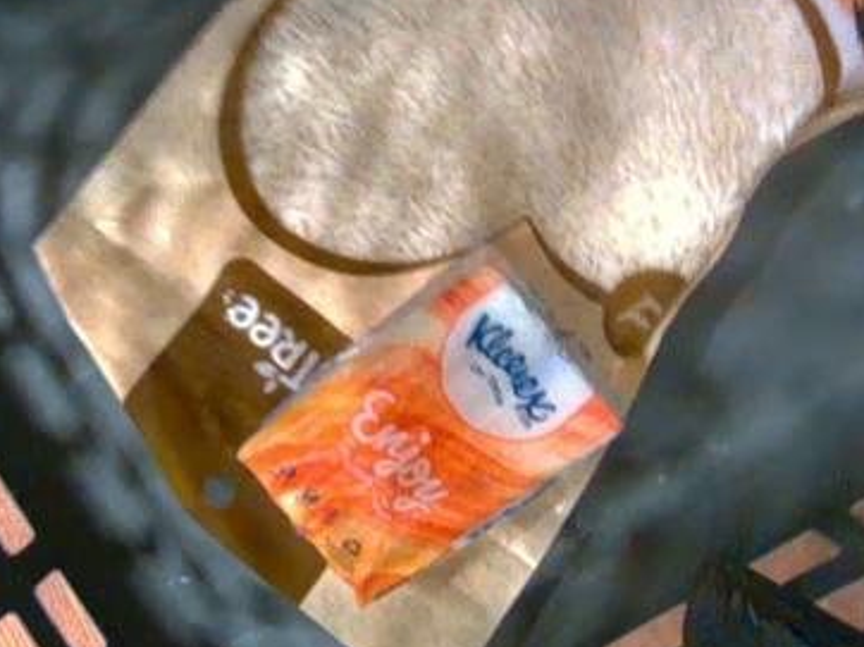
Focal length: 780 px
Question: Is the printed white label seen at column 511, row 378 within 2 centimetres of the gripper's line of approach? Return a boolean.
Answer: False

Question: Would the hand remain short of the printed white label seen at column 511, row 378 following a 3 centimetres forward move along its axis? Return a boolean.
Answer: True

